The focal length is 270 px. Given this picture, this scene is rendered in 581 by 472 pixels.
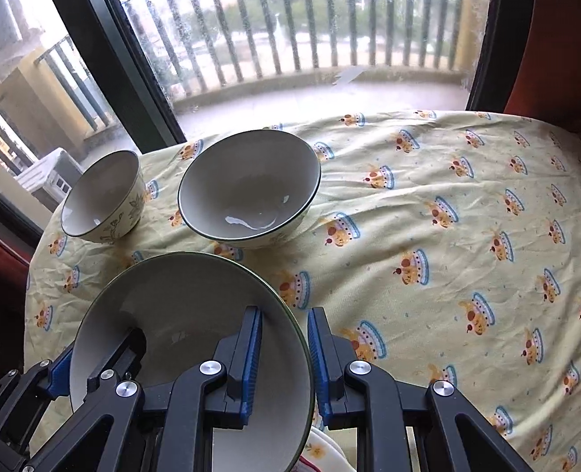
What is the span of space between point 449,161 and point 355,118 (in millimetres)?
143

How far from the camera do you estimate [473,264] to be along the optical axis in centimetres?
23.3

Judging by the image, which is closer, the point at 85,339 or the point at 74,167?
the point at 85,339

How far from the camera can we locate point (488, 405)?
0.530 ft

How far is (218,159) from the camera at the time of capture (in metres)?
0.261

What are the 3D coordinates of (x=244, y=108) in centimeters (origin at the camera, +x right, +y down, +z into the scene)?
(-10.0, -28.6, 55.9)

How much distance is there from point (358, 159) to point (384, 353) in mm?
221

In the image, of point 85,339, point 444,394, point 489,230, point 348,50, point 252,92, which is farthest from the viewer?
point 252,92

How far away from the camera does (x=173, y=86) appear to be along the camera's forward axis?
480 millimetres

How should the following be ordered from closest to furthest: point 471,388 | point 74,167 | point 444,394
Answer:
point 444,394 < point 471,388 < point 74,167

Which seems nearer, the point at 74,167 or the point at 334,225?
the point at 334,225

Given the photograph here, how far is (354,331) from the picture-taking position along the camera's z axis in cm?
22.0

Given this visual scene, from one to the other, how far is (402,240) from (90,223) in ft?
1.188

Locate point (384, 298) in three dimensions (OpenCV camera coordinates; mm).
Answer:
(84, 55, 231)

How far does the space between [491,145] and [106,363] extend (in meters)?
0.482

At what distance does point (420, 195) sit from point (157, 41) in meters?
0.529

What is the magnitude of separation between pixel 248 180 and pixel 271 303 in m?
0.186

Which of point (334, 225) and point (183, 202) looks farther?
point (334, 225)

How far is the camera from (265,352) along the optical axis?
0.381 feet

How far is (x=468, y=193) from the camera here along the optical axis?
10.74 inches

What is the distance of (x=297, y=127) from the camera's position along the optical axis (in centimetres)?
35.6

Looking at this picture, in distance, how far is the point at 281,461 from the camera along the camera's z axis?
79 mm

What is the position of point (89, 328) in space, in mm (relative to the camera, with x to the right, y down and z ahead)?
(-104, 47, 108)
